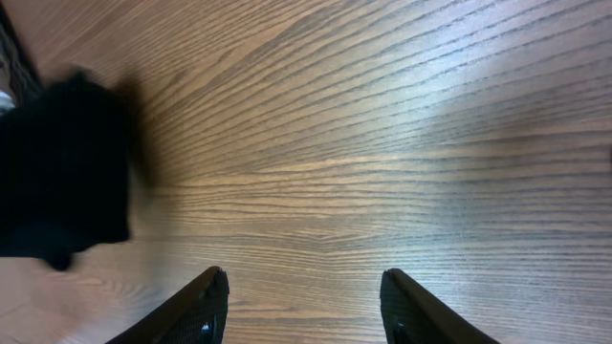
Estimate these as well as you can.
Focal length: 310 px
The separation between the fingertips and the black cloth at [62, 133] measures 32.1 cm.
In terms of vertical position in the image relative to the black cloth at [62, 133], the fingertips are further down.
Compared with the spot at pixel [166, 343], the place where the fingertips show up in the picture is higher.
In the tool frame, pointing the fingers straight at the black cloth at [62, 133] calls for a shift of 23.7 cm to the left and 2.0 cm down.
